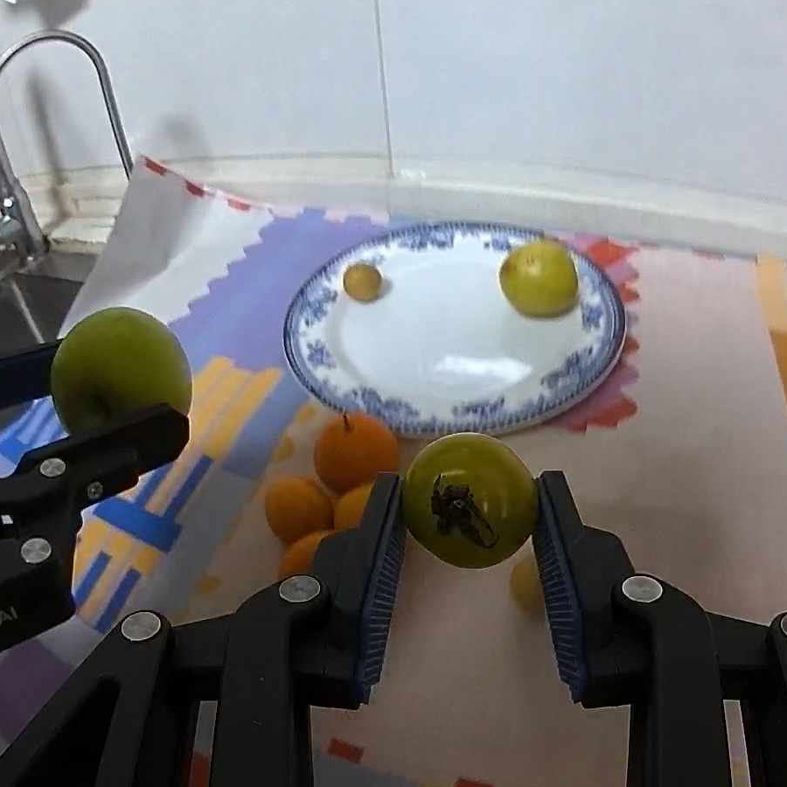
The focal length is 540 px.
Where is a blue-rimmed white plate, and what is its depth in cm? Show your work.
Position in the image: (322, 352)
Edges: (282, 335), (625, 321)
Span in pixels = √((625 − 282)² + (335 − 321)²) = 343 px
Real span ≈ 21.6 cm
Distance from the camera = focal length × real span ÷ span in pixels = 540 × 21.6 ÷ 343 = 34.0 cm
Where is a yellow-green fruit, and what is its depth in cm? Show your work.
Position in the image: (538, 276)
Edges: (539, 234), (539, 320)
Span in pixels = 320 − 234 = 86 px
Real span ≈ 5.4 cm
Distance from the camera = focal length × real span ÷ span in pixels = 540 × 5.4 ÷ 86 = 33.9 cm
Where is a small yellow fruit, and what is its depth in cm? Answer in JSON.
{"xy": [361, 279], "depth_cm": 36.1}
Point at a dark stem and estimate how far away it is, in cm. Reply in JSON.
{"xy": [460, 501], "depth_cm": 10.2}
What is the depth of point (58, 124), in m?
0.495
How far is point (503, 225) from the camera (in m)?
0.424
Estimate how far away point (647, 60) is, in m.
0.330
